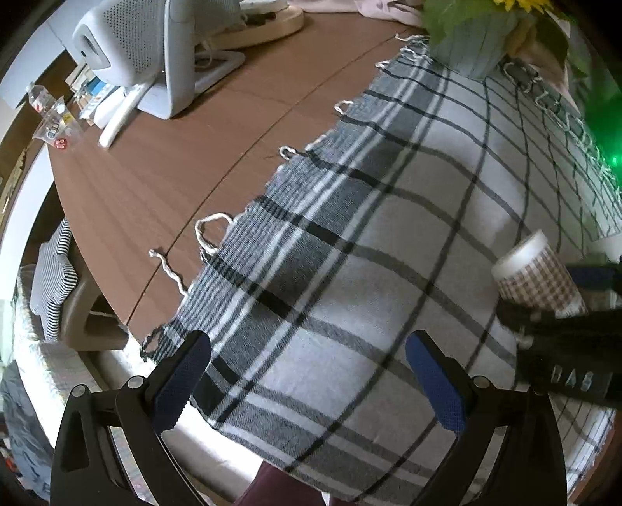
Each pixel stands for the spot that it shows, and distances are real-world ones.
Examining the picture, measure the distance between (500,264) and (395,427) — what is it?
125mm

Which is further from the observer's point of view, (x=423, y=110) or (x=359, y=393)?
(x=423, y=110)

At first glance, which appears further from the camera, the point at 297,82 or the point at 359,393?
the point at 297,82

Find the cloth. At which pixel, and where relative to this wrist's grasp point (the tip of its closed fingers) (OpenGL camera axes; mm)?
(350, 273), offset (27, 29, -16)

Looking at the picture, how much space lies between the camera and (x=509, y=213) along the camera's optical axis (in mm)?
148

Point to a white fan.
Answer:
(144, 51)

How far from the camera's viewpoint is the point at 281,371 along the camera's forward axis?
0.14 metres

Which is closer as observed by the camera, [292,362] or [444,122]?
[292,362]

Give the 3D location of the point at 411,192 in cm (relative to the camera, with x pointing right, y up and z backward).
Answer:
(7.5, 5.2, -15.6)

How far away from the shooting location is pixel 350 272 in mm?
147

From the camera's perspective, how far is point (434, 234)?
149 mm

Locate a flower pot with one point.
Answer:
(474, 43)

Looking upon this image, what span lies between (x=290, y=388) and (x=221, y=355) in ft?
0.16

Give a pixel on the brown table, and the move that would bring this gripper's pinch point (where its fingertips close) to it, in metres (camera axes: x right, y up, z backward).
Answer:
[136,187], offset (-0.171, 0.111, -0.054)

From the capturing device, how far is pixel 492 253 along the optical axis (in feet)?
0.47

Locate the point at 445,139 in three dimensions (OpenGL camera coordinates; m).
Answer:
(0.123, 0.111, -0.166)

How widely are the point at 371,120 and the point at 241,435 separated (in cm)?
26.2

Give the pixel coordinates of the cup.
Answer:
[540,273]

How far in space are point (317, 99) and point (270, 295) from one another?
0.18 metres

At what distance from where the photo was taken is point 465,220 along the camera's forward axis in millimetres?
149

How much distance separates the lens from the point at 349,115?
17.7 centimetres

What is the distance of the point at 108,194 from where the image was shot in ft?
0.62
